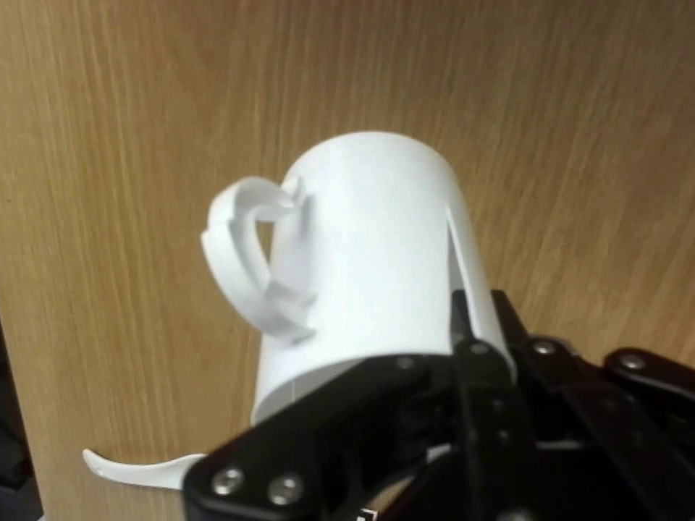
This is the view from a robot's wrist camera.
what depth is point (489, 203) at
21.3 centimeters
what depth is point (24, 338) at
32.5 centimeters
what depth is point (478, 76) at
19.5 centimeters
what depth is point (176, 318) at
28.6 centimeters
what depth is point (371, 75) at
20.6 centimeters
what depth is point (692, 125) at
18.0 centimeters
